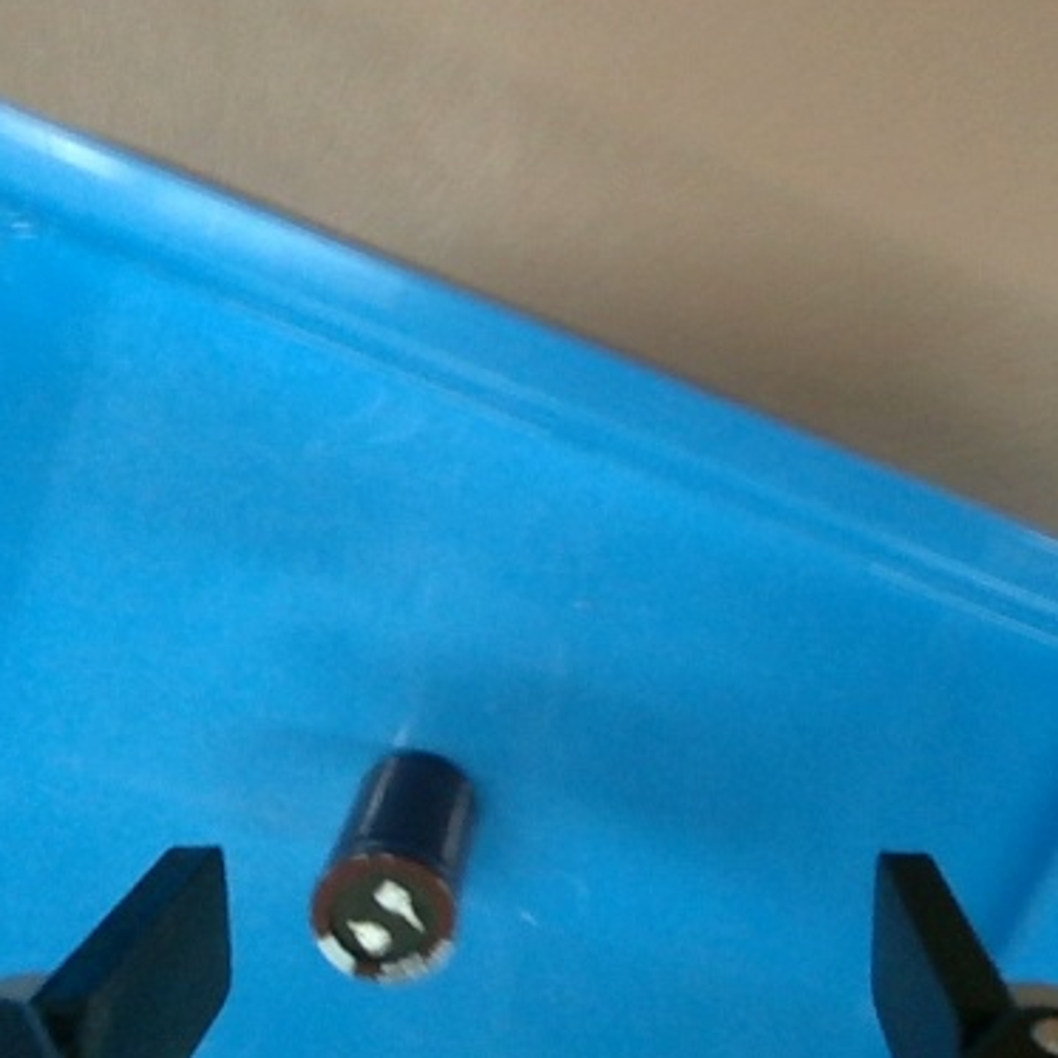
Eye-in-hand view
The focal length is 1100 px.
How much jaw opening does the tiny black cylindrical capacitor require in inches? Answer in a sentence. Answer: I'd say 1.1 inches.
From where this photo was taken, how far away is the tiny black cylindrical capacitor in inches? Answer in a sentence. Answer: It's roughly 8.9 inches from the lens.
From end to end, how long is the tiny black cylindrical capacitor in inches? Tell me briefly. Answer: 2.1 inches or so.
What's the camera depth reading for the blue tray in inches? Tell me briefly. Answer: Roughly 10.0 inches.
